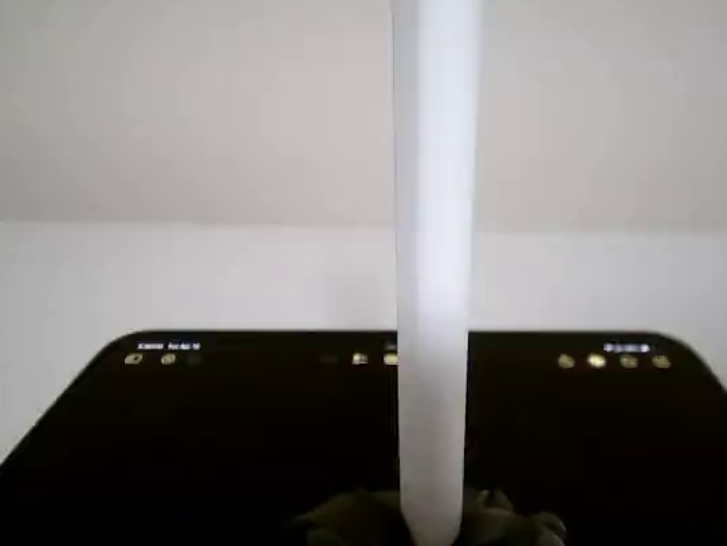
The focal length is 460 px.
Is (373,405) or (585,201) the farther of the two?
(585,201)

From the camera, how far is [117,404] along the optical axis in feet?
0.493

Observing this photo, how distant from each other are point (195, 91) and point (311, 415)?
197mm

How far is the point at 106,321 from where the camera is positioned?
0.650 feet

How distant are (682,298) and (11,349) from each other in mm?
287

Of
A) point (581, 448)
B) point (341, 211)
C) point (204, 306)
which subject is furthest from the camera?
point (341, 211)

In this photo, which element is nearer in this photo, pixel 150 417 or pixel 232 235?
pixel 150 417

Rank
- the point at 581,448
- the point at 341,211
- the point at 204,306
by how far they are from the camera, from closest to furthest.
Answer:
the point at 581,448, the point at 204,306, the point at 341,211

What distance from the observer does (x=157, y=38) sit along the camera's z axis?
0.249m

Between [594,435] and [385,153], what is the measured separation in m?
0.181

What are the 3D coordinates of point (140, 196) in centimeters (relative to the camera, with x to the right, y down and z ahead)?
(-13.3, -4.5, 28.0)

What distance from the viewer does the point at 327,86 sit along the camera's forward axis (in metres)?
0.253

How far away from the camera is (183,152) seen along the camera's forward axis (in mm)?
269

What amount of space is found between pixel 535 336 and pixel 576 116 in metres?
0.140

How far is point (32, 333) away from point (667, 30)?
32.3cm

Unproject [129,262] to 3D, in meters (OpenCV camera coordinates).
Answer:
(-0.124, -0.006, 0.245)

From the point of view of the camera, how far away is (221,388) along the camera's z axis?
0.154 metres

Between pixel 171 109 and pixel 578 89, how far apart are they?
0.706 feet

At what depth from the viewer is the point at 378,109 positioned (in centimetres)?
25.6

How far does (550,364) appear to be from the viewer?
0.162 meters

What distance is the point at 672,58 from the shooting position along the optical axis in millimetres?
245

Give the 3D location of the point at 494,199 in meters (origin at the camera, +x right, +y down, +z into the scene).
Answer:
(0.075, -0.042, 0.273)

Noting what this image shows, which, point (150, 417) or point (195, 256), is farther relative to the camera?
point (195, 256)
